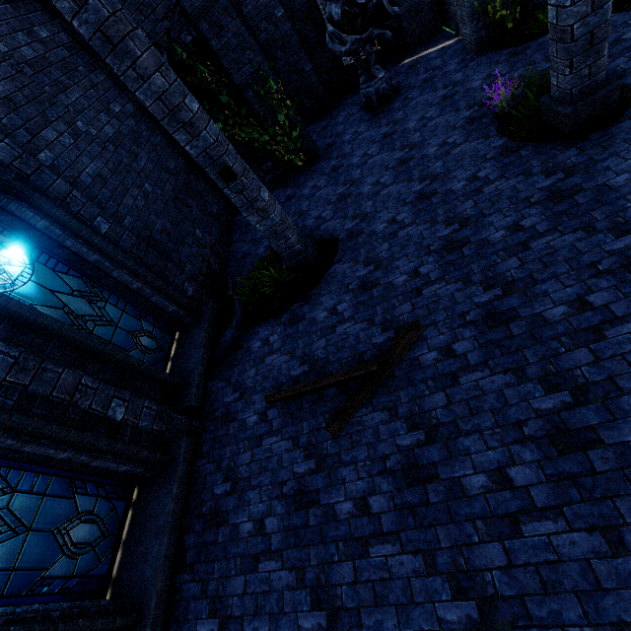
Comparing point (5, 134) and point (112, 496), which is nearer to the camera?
point (112, 496)

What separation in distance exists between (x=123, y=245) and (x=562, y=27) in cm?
732

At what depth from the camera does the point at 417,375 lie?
13.5ft

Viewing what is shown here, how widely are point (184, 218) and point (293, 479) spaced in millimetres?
6638

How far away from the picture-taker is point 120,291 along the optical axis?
5855 mm

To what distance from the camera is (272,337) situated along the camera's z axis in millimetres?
6074

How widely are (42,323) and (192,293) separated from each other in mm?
3072

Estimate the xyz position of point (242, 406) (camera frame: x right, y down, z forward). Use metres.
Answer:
(-1.28, 1.59, 5.51)

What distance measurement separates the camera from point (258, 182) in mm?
5371

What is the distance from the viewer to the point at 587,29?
12.9ft

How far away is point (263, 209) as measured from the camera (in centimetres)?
543

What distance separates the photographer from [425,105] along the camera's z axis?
7.71 m

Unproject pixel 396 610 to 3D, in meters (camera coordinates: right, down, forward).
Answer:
(0.77, 2.79, 2.98)

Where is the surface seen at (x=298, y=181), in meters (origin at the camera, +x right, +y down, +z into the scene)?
(-0.50, -3.90, 9.22)

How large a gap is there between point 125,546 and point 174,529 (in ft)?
2.32

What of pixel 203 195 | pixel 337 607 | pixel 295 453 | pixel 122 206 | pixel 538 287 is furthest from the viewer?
pixel 203 195

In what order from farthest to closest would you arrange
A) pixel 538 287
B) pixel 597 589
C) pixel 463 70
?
1. pixel 463 70
2. pixel 538 287
3. pixel 597 589

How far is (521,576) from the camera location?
2676 millimetres

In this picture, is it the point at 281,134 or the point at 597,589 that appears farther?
the point at 281,134

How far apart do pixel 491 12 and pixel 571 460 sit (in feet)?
30.4

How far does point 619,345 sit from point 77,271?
749 cm

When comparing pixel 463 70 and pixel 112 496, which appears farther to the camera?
pixel 463 70

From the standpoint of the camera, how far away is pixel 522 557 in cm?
273
